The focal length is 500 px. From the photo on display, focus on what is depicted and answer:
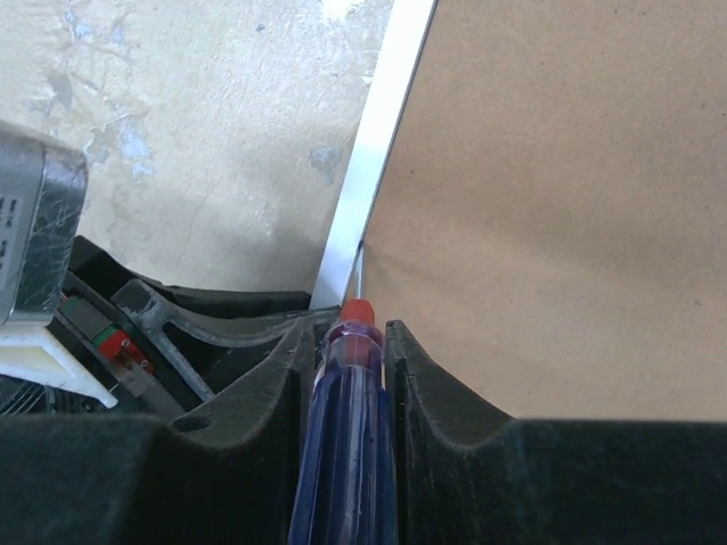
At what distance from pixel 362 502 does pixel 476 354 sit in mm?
149

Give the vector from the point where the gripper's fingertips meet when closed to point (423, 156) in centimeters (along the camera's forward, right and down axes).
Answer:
(6.7, 3.0, -6.8)

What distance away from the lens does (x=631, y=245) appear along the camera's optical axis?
0.20 meters

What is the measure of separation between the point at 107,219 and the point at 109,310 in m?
0.17

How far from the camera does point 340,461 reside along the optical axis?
10.7 cm

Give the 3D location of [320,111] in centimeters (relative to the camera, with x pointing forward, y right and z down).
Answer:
(22.8, -2.0, -7.4)

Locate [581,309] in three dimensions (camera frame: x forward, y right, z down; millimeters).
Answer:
(217, 95, 16)

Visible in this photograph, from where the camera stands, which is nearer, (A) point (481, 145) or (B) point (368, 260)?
(A) point (481, 145)

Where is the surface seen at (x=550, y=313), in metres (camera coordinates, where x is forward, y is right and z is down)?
(0.221, 0.083, 0.019)

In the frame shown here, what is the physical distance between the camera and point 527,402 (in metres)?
0.24

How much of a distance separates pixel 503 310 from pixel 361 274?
69 mm

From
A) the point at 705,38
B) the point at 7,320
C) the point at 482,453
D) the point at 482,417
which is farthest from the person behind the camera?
the point at 705,38

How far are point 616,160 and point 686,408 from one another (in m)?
0.12

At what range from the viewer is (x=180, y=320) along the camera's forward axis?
14.3cm

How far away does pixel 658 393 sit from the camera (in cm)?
21.9

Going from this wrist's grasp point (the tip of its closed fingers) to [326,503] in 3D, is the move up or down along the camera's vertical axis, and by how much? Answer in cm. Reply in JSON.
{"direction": "down", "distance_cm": 2.9}

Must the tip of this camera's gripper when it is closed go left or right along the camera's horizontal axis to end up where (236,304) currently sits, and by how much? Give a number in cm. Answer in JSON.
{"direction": "left", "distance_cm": 5.1}

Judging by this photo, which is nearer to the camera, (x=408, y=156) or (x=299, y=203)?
(x=408, y=156)

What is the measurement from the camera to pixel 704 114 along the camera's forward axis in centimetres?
18.1

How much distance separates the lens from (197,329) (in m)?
0.15

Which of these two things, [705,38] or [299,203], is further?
[299,203]

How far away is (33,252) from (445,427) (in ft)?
0.31

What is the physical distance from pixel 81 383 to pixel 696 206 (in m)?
0.22

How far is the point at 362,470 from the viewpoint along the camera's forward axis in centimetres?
10.5

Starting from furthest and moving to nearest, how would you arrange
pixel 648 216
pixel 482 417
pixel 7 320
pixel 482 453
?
pixel 648 216 → pixel 7 320 → pixel 482 417 → pixel 482 453

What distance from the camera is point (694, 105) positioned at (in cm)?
18.1

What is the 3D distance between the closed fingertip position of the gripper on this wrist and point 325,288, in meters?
0.10
